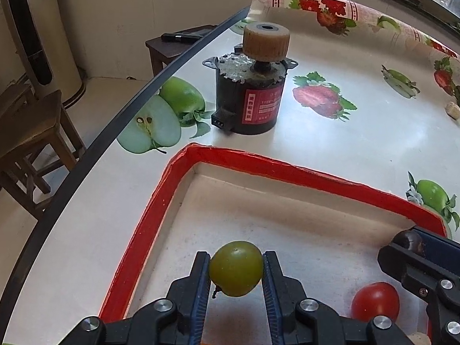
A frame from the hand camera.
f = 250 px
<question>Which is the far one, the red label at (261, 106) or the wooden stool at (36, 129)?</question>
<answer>the wooden stool</answer>
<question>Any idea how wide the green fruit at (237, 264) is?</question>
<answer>~2.7cm</answer>
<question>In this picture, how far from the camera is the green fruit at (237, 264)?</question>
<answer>~10.7cm</answer>
